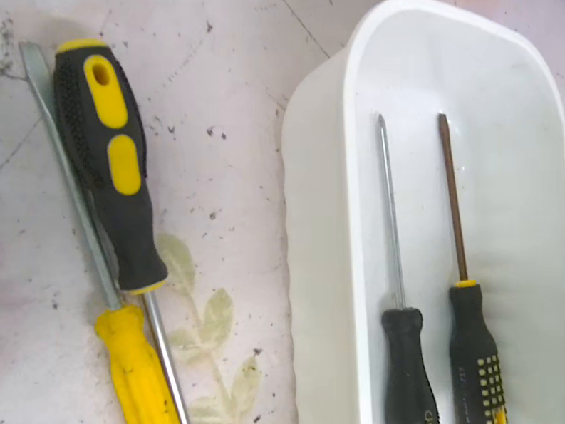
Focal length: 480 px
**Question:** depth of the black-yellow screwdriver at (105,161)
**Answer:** From the lens, the black-yellow screwdriver at (105,161) is about 7 in away.

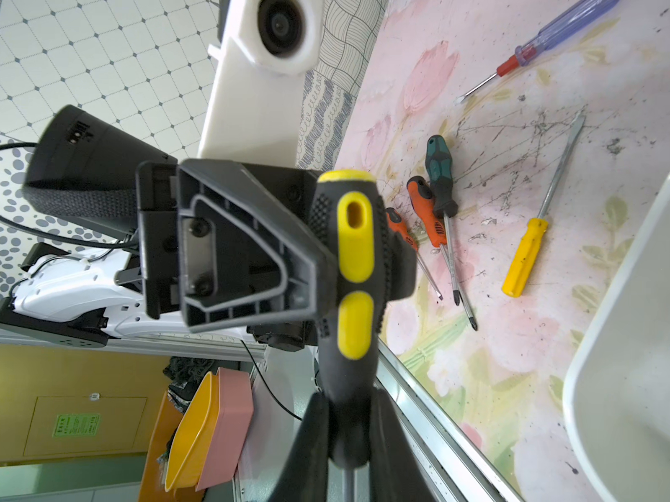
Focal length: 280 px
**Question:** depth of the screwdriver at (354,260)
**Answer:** From the lens, the screwdriver at (354,260) is about 3 in away.

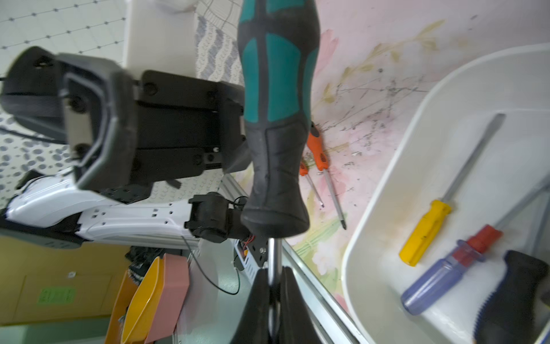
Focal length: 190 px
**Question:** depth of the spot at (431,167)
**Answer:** From the lens, the spot at (431,167) is about 8 in away.

